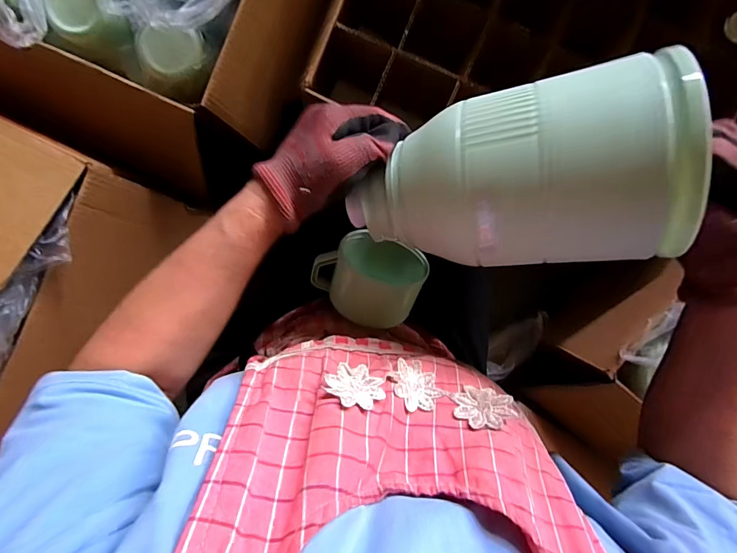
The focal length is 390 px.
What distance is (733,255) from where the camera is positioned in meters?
0.253

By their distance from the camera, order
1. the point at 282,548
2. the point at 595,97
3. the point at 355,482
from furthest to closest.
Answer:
1. the point at 595,97
2. the point at 355,482
3. the point at 282,548

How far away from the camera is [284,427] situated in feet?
0.739

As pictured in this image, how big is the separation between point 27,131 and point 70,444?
0.538m

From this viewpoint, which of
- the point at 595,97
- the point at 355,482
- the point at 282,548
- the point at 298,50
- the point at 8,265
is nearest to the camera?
the point at 282,548

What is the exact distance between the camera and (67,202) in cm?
54.4

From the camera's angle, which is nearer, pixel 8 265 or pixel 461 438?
pixel 461 438

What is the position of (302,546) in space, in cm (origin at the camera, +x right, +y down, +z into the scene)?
(-2.8, 11.6, 16.7)

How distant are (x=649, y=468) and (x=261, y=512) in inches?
11.81

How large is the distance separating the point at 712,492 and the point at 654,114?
265 millimetres

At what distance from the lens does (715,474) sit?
286mm

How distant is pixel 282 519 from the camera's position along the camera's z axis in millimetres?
182

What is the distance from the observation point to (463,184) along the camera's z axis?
255mm

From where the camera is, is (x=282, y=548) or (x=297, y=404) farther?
(x=297, y=404)

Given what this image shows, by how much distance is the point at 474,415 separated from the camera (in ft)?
0.863

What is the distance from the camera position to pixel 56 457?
0.210 metres

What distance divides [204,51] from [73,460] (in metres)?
0.577

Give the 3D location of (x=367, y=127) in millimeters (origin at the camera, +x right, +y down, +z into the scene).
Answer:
(-1, -115, 302)

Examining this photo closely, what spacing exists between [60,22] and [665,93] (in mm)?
726

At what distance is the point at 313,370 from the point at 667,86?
267 mm

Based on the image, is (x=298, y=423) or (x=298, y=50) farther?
(x=298, y=50)

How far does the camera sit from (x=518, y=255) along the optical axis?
0.911 ft

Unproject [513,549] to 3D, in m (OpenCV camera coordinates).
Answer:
(0.073, 0.138, 0.197)
